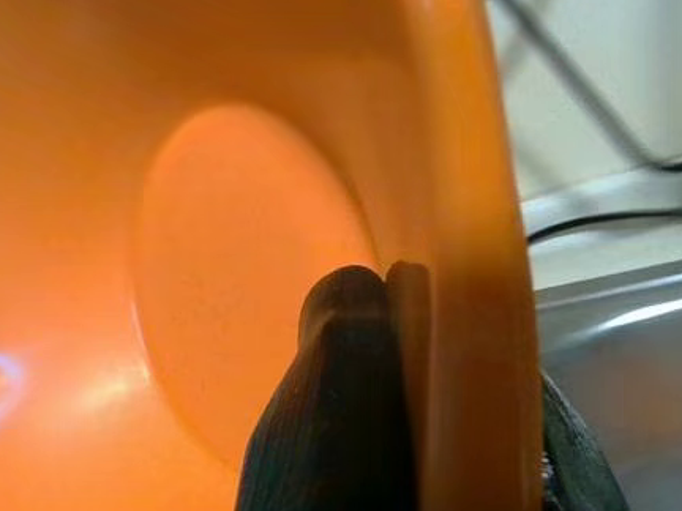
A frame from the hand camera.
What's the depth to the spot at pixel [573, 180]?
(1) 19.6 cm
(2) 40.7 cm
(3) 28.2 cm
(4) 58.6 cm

(2) 40.7 cm

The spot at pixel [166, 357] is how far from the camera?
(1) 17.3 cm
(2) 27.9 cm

(1) 17.3 cm

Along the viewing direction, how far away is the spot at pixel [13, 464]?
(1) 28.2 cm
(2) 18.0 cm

(2) 18.0 cm

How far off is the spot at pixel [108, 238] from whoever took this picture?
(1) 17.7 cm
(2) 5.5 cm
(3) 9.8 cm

(1) 17.7 cm

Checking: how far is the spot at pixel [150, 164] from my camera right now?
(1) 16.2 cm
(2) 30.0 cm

(1) 16.2 cm

